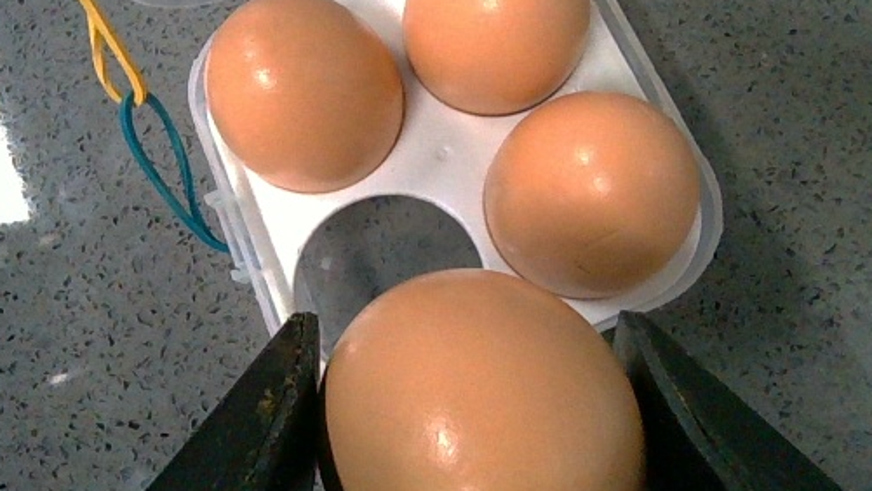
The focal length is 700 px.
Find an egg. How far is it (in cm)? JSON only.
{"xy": [482, 460], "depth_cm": 7.5}
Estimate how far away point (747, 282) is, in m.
0.173
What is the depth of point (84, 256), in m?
0.187
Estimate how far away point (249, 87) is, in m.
0.133
